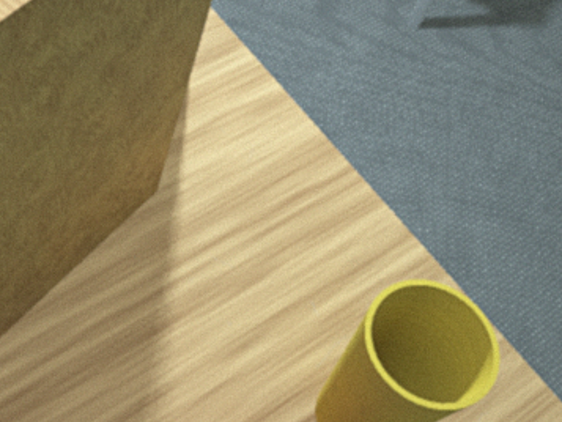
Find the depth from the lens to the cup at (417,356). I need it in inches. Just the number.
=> 20.2
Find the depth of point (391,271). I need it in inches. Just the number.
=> 23.7
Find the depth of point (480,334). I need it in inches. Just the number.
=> 18.5
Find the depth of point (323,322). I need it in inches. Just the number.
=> 22.4
